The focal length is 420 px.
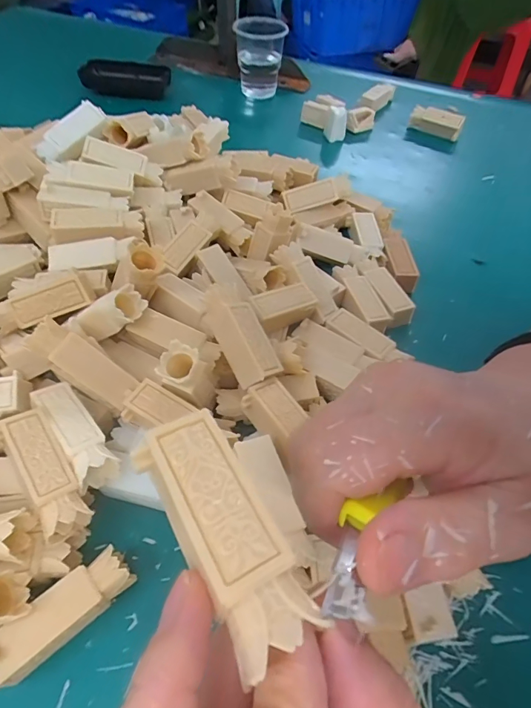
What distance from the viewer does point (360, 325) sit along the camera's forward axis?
0.956 feet

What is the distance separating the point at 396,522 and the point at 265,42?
60.5cm

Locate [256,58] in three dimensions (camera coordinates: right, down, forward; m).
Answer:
(-0.011, -0.385, 0.542)

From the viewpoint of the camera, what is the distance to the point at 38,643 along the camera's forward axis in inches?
6.98

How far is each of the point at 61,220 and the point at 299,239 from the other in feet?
0.563

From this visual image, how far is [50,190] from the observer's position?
11.76 inches

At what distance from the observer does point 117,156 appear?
0.326 meters

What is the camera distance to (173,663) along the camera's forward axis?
85 millimetres

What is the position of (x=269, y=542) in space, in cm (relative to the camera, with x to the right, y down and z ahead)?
(0.1, 4.4, 9.8)

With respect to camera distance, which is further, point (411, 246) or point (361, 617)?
point (411, 246)

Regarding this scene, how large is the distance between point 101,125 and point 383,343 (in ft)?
0.921

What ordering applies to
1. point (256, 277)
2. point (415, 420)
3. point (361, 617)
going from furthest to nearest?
point (256, 277) > point (415, 420) > point (361, 617)

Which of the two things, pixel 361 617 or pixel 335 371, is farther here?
pixel 335 371

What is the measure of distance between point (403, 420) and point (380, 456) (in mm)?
13

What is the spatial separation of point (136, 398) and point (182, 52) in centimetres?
61.3

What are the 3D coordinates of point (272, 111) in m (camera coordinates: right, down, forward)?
(0.009, -0.324, 0.556)

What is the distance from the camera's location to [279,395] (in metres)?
0.228

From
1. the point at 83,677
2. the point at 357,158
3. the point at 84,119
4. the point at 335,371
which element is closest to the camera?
the point at 83,677

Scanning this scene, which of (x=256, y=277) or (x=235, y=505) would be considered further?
(x=256, y=277)

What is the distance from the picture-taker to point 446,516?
4.39 inches

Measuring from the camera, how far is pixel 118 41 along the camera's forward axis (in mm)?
704

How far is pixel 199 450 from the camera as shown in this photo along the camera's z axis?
111mm

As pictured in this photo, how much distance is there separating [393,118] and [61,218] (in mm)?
436
